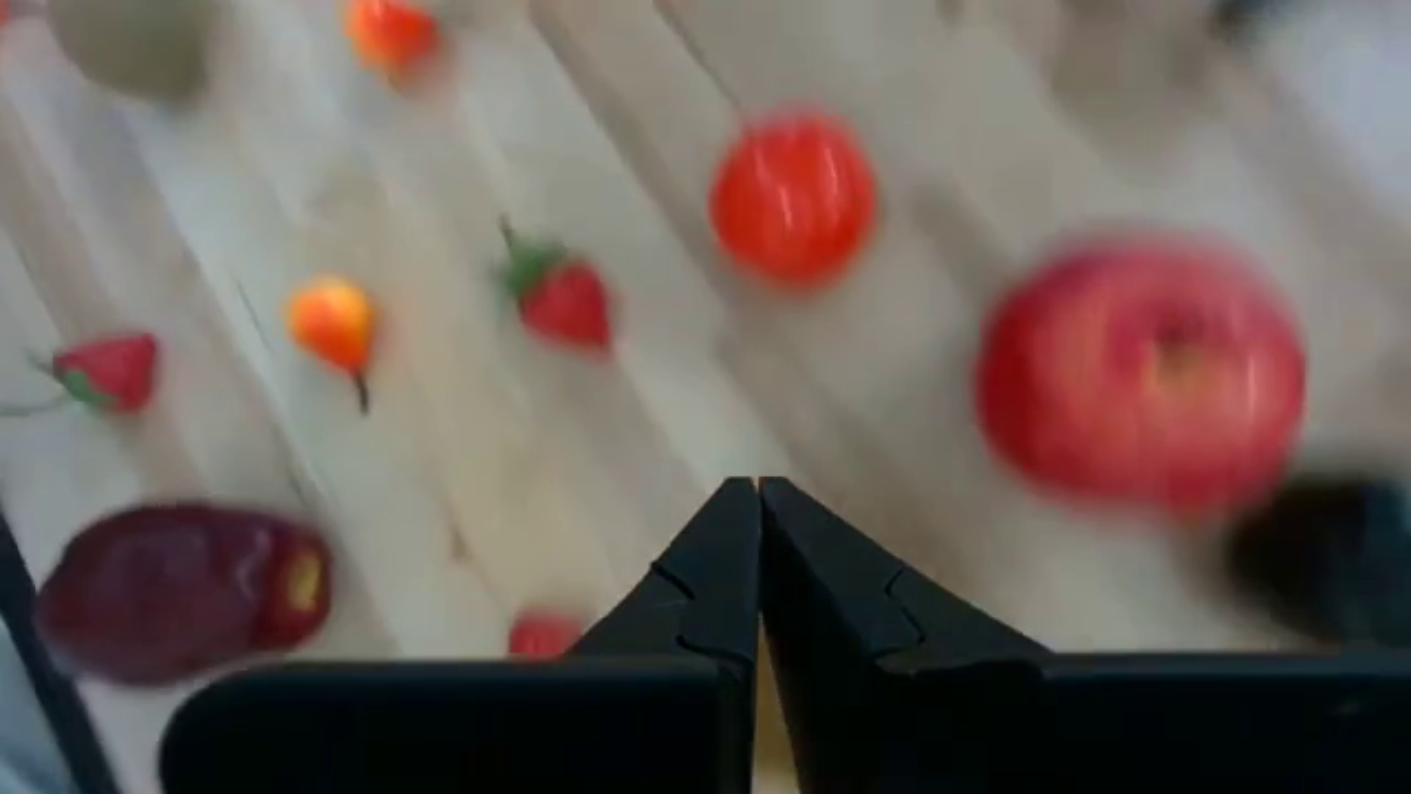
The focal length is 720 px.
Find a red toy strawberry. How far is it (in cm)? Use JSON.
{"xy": [552, 276], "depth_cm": 24.6}
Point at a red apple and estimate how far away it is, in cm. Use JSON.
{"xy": [1138, 387], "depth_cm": 16.7}
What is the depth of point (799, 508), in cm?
9.2
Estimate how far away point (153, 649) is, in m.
0.231
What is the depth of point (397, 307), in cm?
28.6
